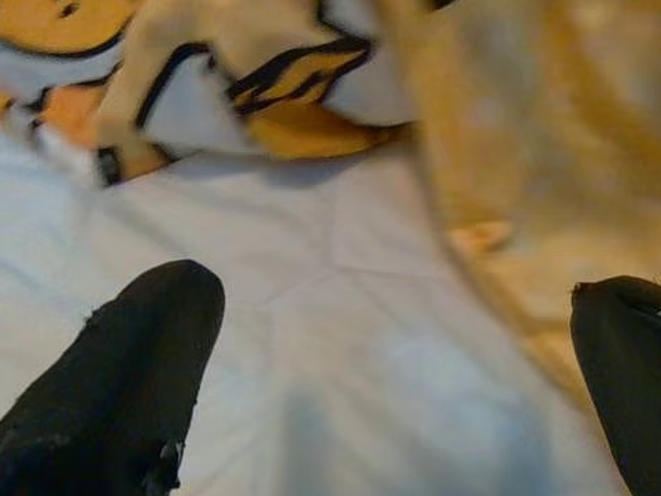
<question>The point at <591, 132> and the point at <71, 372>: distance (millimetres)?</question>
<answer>230mm.</answer>
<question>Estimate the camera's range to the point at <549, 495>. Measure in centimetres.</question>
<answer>21.0cm.</answer>
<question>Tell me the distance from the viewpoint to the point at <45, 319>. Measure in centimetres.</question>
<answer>23.8cm.</answer>
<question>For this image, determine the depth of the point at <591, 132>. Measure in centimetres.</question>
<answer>23.6cm.</answer>
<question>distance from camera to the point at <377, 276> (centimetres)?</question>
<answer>24.4cm.</answer>
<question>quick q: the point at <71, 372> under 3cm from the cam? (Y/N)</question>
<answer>N.</answer>
